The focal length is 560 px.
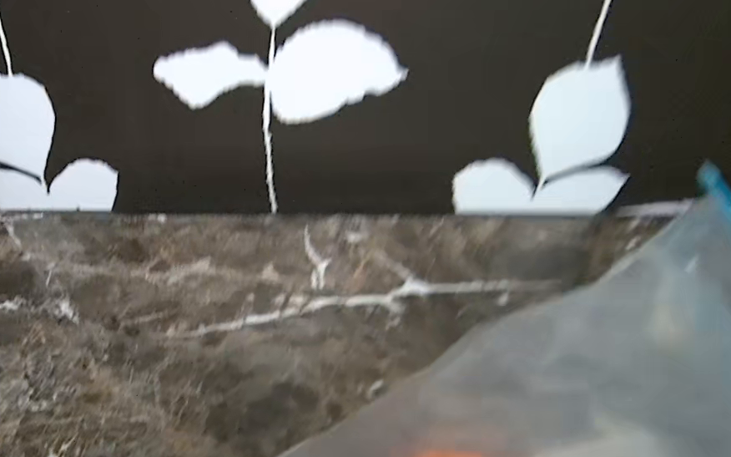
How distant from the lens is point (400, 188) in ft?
1.75

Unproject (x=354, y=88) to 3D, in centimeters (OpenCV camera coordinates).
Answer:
(-1.4, -10.5, 47.6)

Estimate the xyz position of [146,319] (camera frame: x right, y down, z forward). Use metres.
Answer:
(-0.153, 0.060, 0.370)

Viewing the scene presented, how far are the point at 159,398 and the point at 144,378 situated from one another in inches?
0.76

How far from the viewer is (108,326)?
0.36 m

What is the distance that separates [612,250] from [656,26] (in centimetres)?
15.4

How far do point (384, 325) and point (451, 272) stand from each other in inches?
3.09

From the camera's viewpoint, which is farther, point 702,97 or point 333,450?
point 702,97

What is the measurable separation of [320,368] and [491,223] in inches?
8.35

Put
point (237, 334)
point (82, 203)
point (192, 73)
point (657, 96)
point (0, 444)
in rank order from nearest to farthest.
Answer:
1. point (0, 444)
2. point (237, 334)
3. point (192, 73)
4. point (82, 203)
5. point (657, 96)

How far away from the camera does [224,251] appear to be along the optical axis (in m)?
0.44

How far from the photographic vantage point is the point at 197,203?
506 millimetres

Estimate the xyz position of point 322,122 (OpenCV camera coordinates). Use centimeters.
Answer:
(-4.0, -8.3, 48.6)

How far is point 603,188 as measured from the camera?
1.856 ft

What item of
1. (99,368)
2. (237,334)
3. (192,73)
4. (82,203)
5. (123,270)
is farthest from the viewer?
(82,203)

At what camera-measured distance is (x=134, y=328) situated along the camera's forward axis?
36.1 cm

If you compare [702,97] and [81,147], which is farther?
[702,97]

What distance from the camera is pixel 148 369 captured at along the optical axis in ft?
1.10

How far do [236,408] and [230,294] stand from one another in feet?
0.32

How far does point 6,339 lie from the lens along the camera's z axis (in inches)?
13.13

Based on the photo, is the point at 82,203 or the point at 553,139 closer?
the point at 82,203

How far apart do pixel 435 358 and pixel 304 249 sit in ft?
0.43

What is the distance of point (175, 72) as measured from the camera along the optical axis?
441 mm
